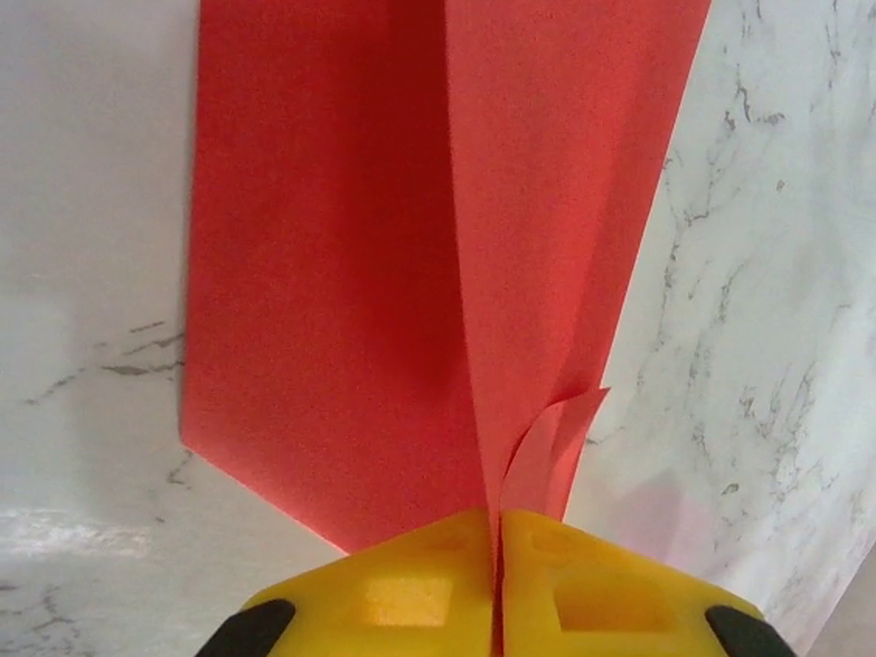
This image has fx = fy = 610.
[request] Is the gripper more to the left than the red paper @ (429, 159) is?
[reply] No
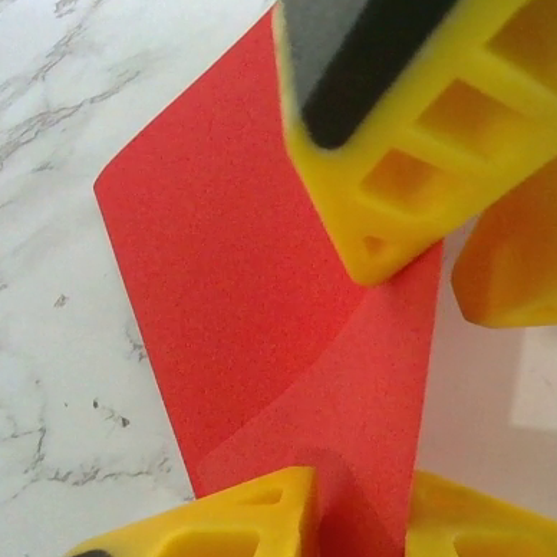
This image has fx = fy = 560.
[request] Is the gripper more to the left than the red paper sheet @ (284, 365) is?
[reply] No
